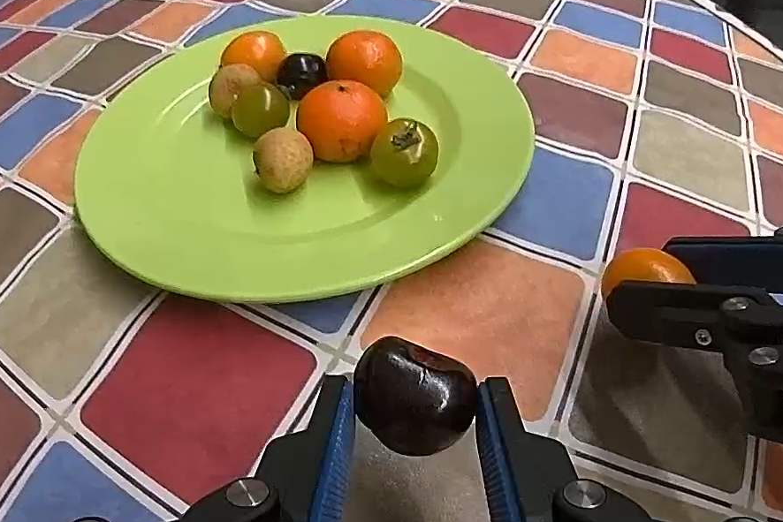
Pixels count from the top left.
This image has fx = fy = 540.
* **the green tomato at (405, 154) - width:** 0.03 m.
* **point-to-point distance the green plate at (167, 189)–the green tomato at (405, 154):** 0.11 m.
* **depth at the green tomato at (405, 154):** 0.21 m.
